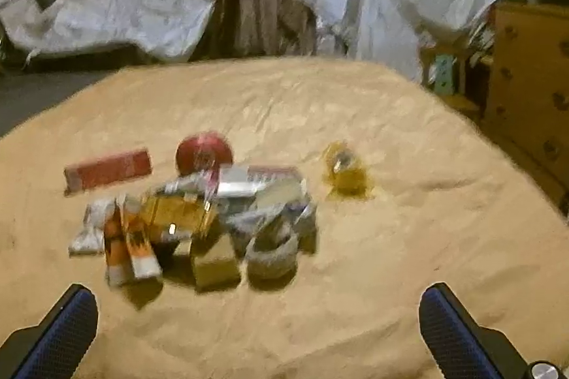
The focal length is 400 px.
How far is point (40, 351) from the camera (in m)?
0.08
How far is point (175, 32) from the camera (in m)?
2.17
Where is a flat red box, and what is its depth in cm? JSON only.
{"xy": [108, 169], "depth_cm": 55.1}
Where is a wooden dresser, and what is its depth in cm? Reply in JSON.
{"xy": [546, 100], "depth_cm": 114.8}
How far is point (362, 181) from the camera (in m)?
0.50
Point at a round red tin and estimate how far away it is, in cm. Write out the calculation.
Pixel: (203, 152)
Edges: (176, 158), (231, 147)
Size in pixels = √((231 − 176)² + (158 − 147)²) = 56 px
Actual size ≈ 7.7 cm
Distance from the camera = focal length × actual size / size in pixels = 400 × 7.7 / 56 = 55.0 cm
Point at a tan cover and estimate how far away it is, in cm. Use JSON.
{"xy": [389, 316], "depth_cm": 30.7}
